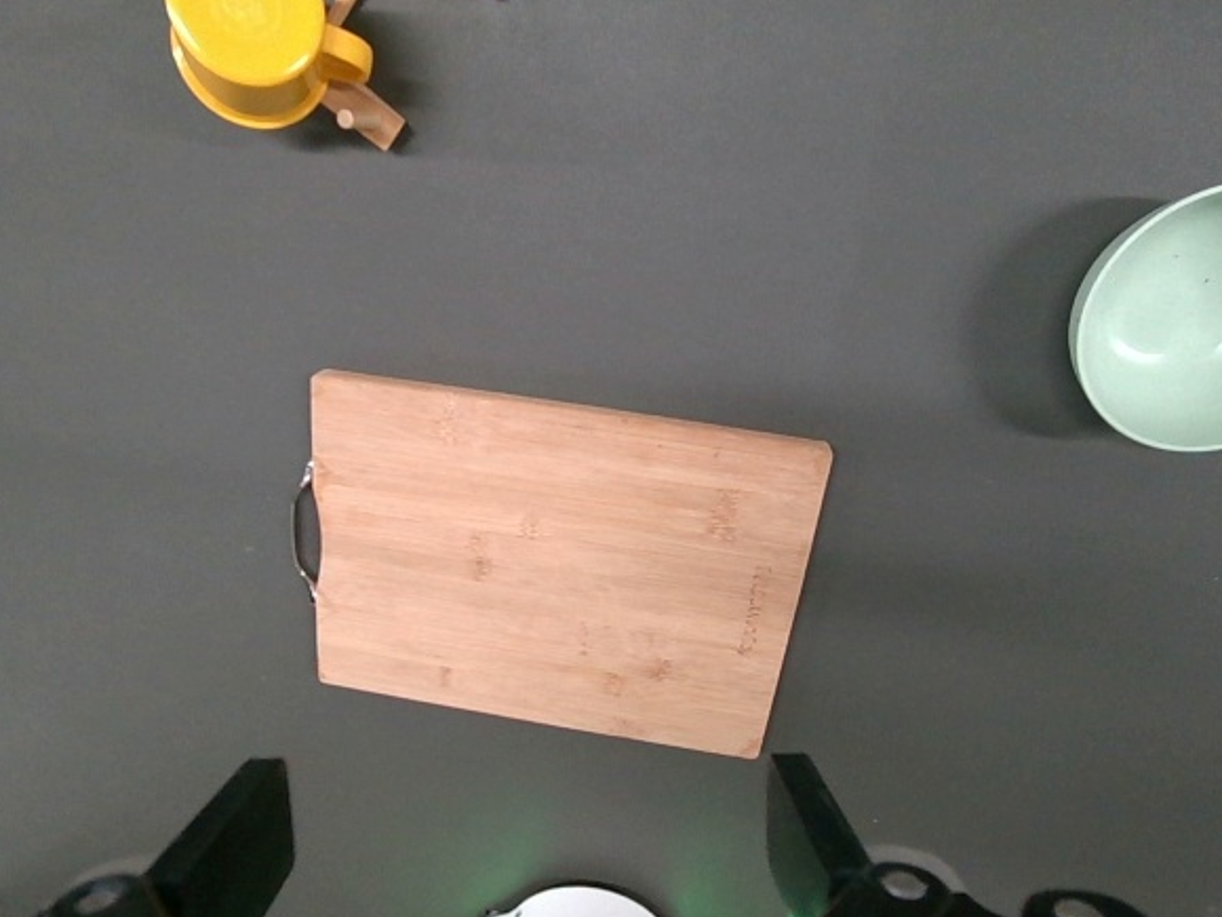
How wide does the wooden cutting board at pixel (565, 563) measure? In cm, please.
Answer: 32.9
